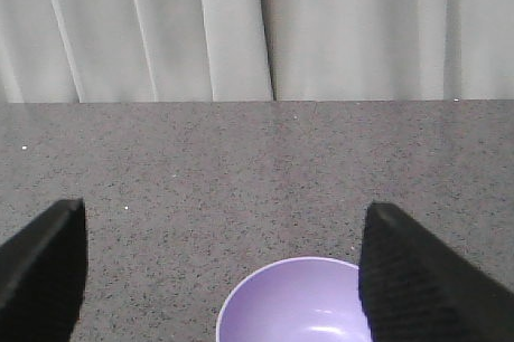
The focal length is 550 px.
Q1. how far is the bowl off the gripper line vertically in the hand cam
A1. Down 24.1 cm

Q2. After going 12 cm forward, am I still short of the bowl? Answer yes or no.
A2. Yes

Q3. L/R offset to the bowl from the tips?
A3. Right 5.1 cm

